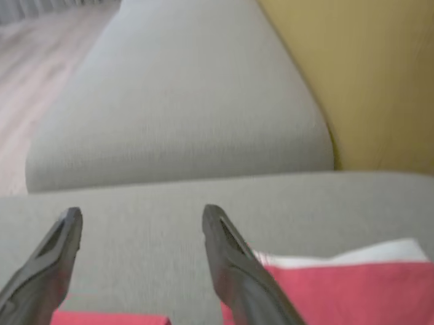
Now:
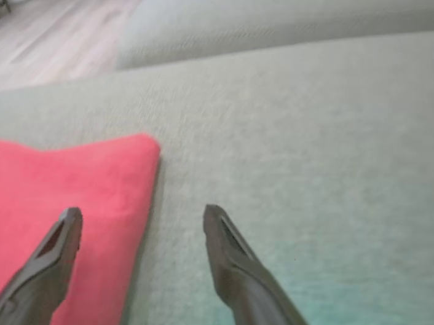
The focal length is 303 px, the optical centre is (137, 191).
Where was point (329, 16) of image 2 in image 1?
[175, 148]
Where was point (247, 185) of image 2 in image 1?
out of view
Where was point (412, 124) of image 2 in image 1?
[137, 303]
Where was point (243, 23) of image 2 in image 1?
[116, 149]
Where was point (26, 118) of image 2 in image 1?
out of view
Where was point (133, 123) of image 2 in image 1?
out of view
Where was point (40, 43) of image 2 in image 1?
out of view
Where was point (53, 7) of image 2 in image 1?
[2, 55]
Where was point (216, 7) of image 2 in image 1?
[99, 131]
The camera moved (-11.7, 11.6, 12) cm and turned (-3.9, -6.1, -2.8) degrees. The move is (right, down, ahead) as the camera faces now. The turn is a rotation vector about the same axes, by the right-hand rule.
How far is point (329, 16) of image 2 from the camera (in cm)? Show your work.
Same point in image 1: (175, 148)
Lens distortion: too large to triangulate
Estimated depth ≈ 36.3 cm
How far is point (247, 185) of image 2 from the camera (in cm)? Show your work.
Same point in image 1: out of view, so can't triangulate
Estimated depth ≈ 14.7 cm
